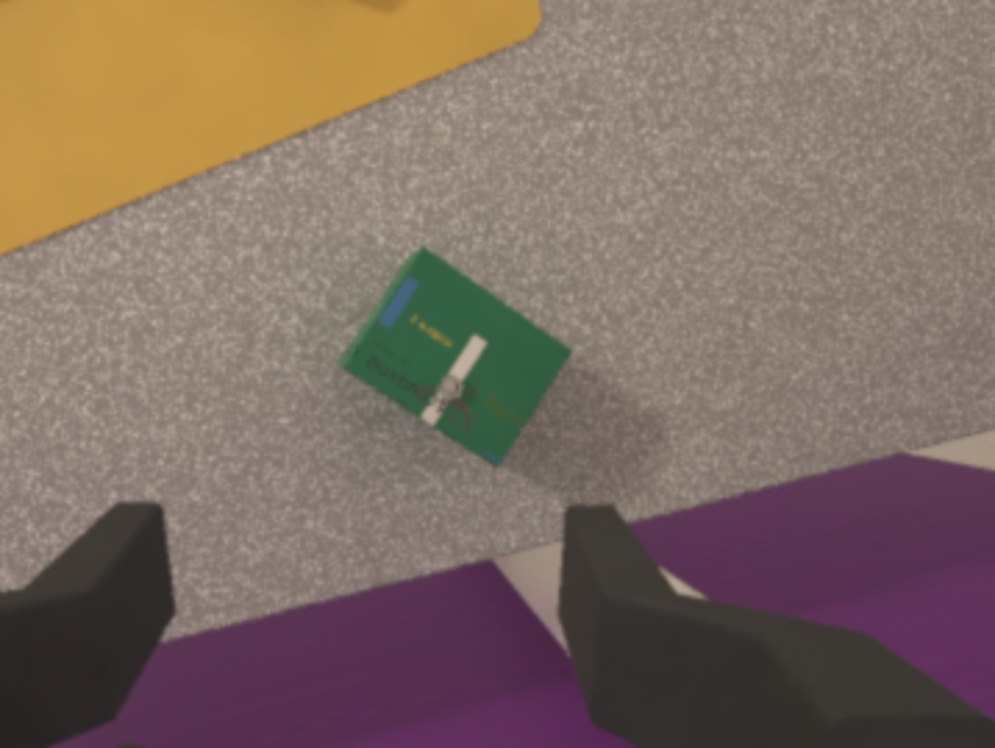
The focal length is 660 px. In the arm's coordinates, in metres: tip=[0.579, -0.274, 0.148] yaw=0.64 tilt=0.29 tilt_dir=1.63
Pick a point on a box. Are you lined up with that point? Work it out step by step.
Box: pixel (459, 346)
Where the gripper would land: (329, 413)
Error right in the image: about 0.056 m
Error up in the image: about 0.035 m
Image right, in the arm's axes = (cos(yaw), sin(yaw)) = (cos(0.64), sin(0.64)) = (0.802, 0.597)
Image up, in the arm's axes = (-sin(yaw), cos(yaw)) = (-0.597, 0.802)
Move = error right * image right + error up * image up = 0.056 * (0.802, 0.597) + 0.035 * (-0.597, 0.802) = (0.024, 0.062) m
Goal = tip + move = (0.579, -0.274) + (0.024, 0.062) = (0.603, -0.212) m
Length of the move = sqrt(0.024^2 + 0.062^2) = 0.066 m
Lined up (within 0.02 m)? 0.066 >= 0.02, so no
